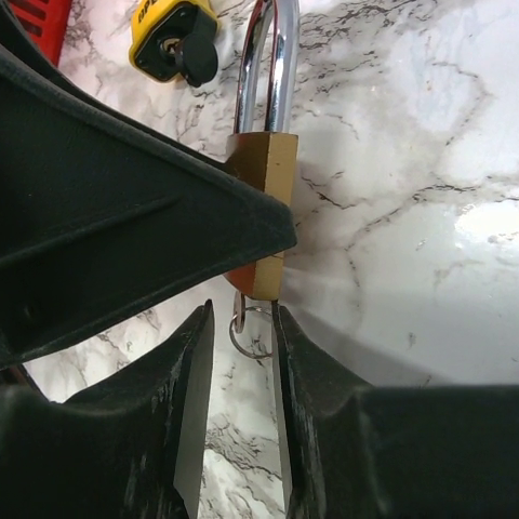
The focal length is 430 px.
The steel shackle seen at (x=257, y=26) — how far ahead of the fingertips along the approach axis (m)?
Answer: Roughly 0.077m
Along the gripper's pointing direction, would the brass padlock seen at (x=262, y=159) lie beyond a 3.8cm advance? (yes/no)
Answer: No
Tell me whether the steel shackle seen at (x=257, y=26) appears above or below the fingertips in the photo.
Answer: Above
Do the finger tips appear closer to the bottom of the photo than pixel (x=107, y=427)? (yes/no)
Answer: No
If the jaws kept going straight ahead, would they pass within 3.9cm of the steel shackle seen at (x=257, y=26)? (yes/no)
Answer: No
